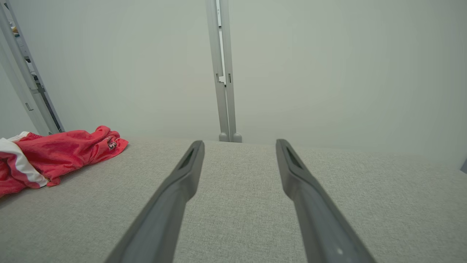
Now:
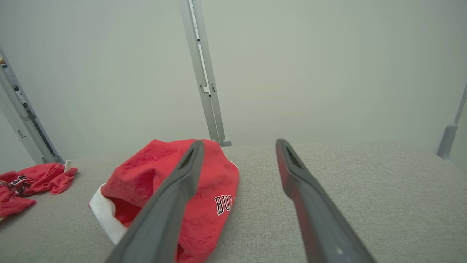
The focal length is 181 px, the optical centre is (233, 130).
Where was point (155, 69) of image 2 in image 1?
[171, 53]
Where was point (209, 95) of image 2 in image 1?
[224, 85]
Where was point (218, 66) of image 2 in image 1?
[238, 56]
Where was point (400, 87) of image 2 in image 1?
[431, 98]
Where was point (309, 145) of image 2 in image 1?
[332, 152]
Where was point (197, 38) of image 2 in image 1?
[219, 24]
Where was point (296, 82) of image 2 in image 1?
[319, 81]
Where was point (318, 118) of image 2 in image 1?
[338, 122]
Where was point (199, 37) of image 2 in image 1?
[221, 23]
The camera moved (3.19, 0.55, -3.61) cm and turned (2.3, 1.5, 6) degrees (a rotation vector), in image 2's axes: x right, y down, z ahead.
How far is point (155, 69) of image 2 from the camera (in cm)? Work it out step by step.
Same point in image 1: (171, 53)
Lens distortion: small
Without the rotation = (171, 53) rotated by (-2.3, -1.5, -6) degrees = (159, 68)
Shift in x = 159 - 155 = 4 px, too small to triangulate
Depth by eye ≈ 79.0 cm
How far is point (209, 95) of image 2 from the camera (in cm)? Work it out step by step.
Same point in image 1: (224, 85)
Lens distortion: small
Without the rotation = (224, 85) rotated by (-2.3, -1.5, -6) degrees = (215, 94)
Shift in x = 215 - 209 = 6 px, too small to triangulate
Depth by eye ≈ 79.8 cm
